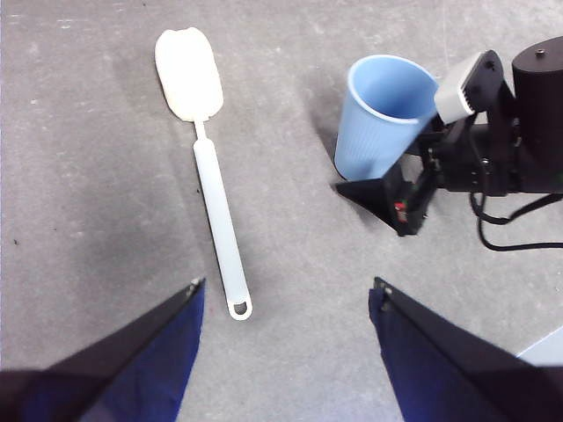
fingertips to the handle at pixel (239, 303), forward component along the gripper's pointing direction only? 6.8 inches
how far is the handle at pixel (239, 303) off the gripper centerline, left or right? Left 1.6 inches
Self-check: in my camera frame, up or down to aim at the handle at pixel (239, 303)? Down
